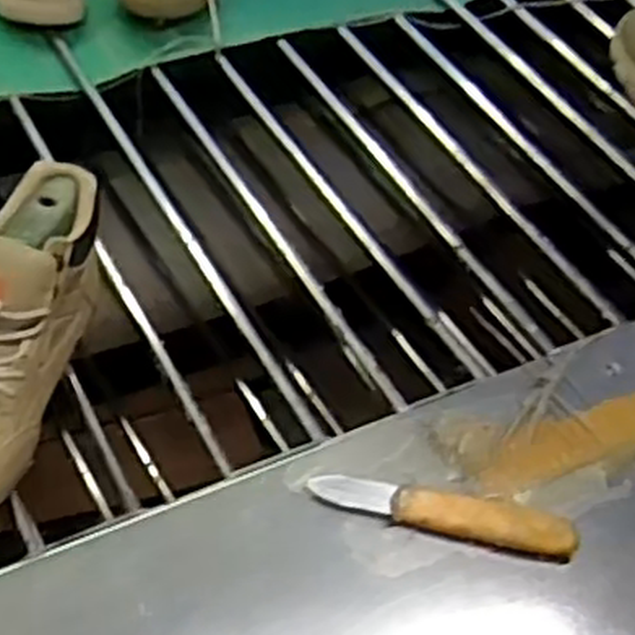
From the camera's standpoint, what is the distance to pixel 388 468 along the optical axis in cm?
60.3

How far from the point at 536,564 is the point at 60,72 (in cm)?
61.7

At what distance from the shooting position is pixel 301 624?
0.520m

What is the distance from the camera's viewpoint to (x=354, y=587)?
0.543m

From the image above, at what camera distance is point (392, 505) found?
1.879 feet

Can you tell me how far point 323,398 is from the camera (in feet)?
3.570

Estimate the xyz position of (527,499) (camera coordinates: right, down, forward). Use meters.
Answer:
(0.131, 0.117, 0.599)

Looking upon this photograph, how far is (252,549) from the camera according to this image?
1.777 feet

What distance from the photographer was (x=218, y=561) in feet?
1.738

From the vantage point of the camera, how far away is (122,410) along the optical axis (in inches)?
39.94

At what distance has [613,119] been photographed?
100.3 centimetres

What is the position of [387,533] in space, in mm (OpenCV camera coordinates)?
(42, 134, 568)

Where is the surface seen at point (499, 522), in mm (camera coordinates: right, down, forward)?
(107, 124, 564)
